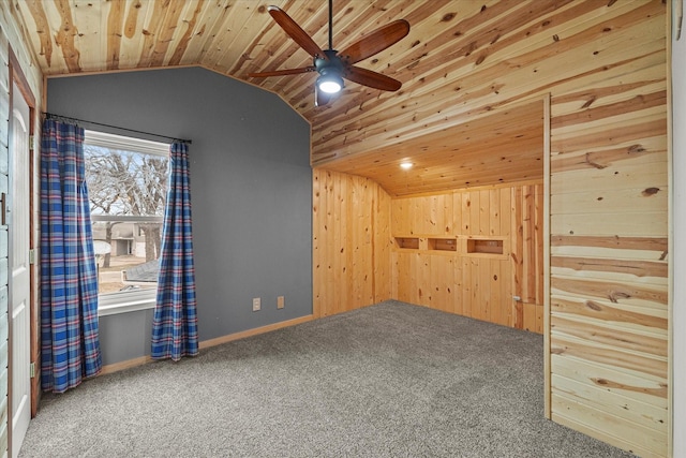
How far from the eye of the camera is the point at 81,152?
2.33 meters

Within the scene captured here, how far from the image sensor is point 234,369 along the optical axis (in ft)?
8.48

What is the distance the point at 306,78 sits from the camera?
10.5ft

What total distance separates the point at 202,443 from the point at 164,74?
9.54 feet

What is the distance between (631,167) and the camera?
5.24 ft

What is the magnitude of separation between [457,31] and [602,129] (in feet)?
3.62

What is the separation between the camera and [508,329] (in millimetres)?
3506

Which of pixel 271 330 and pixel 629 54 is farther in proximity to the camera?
pixel 271 330

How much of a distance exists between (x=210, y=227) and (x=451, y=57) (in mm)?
2558

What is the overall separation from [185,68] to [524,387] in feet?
12.7

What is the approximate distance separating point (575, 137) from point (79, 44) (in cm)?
308

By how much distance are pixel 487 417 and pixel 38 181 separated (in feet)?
10.7

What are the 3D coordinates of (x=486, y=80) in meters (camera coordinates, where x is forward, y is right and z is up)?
(2.20, 1.00, 1.03)

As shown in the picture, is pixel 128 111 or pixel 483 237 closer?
pixel 128 111

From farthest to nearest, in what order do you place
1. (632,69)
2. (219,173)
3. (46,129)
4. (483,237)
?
(483,237) > (219,173) > (46,129) > (632,69)

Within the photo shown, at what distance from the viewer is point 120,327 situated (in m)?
2.62

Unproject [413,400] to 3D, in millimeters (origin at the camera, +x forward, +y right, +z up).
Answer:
(2109, 469, -1145)

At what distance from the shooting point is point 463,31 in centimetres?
211

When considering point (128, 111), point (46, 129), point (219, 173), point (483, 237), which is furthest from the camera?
point (483, 237)

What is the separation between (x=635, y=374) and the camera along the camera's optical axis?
1.60m

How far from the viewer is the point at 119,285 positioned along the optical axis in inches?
107

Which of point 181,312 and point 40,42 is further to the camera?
point 181,312

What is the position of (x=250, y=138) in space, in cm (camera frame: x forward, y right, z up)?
(340, -100, 97)
